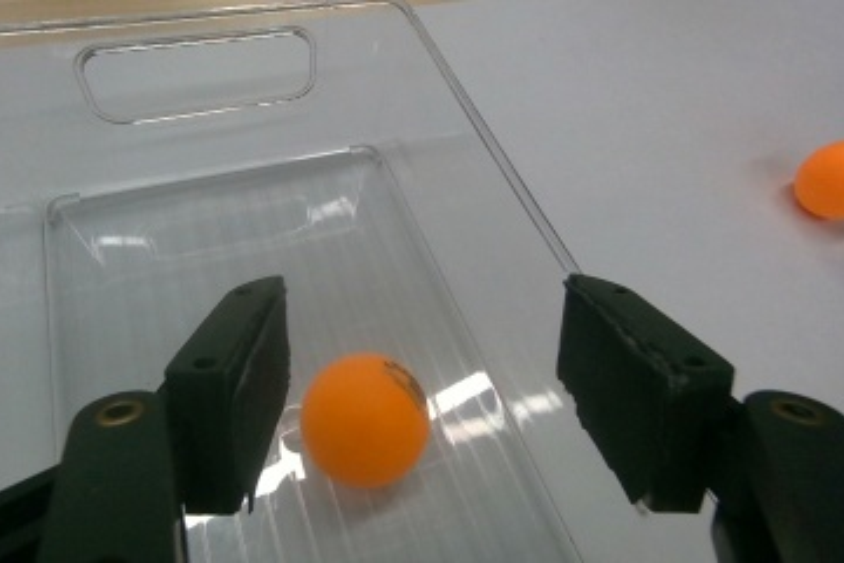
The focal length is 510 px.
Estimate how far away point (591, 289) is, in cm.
9.2
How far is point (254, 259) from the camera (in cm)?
21.6
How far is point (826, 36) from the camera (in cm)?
37.1
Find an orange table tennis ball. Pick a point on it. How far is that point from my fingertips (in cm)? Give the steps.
Where the fingertips would meet: at (418, 315), depth ~ 11.4 cm
Orange table tennis ball: at (833, 188), depth ~ 25.0 cm
Forward = object depth - fingertip depth = 25.0 - 11.4 = 13.6 cm
Right of the fingertips ~ 21.7 cm
Down from the fingertips ~ -5.4 cm
Total distance = sqrt(forward**2 + right**2 + down**2) = sqrt(13.6**2 + 21.7**2 + (-5.4)**2) = 26.2 cm
